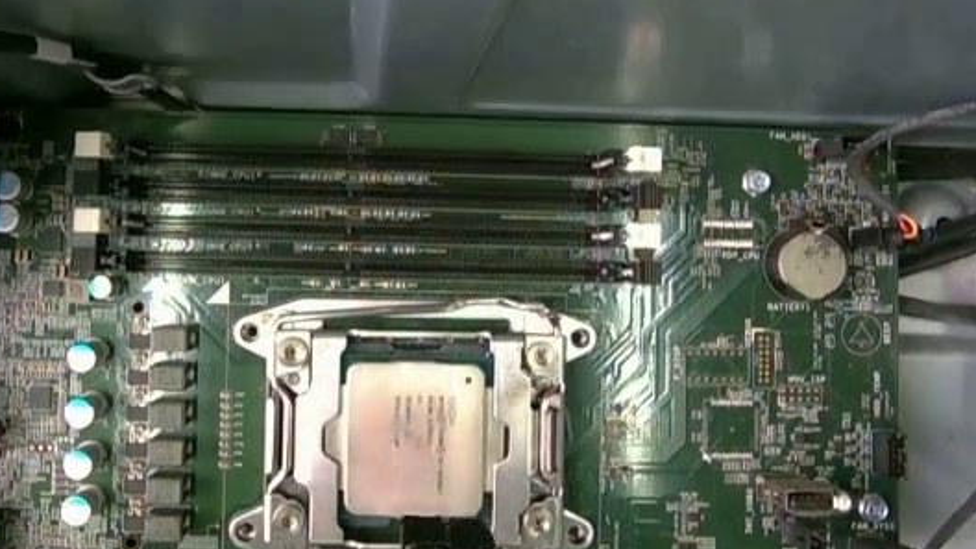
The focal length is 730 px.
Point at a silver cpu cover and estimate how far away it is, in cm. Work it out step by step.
Pixel: (413, 405)
Edge pixels: (266, 432), (560, 436)
Apparent size = √((560 - 266)² + (436 - 432)²) = 294 px
True size ≈ 8.2 cm
Distance from the camera = focal length × true size / apparent size = 730 × 8.2 / 294 = 20.4 cm
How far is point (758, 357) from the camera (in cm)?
21.2
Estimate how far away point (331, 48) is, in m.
0.17
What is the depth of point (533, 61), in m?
0.17
